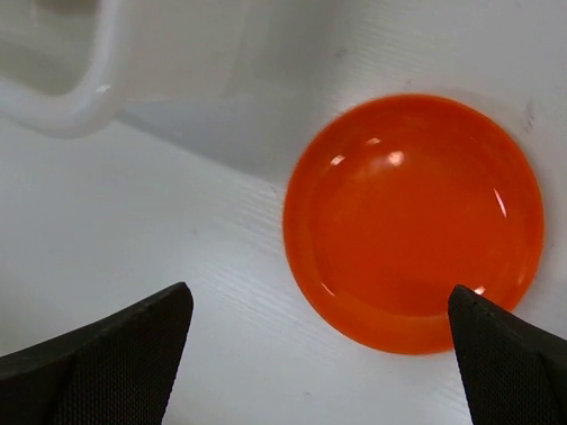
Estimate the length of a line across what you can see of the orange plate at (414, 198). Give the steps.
True size ≈ 15.0 cm
Edge pixels: (303, 290), (520, 152)
Apparent size = √((520 − 303)² + (290 − 152)²) = 257 px
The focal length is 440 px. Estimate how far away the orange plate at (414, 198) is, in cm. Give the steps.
Distance from the camera = focal length × true size / apparent size = 440 × 15.0 / 257 = 25.7 cm
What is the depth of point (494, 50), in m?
0.243
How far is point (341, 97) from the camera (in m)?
0.274
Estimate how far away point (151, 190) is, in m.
0.331
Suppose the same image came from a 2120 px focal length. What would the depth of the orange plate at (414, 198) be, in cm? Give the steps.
Distance from the camera = focal length × true size / apparent size = 2120 × 15.0 / 257 = 123.7 cm
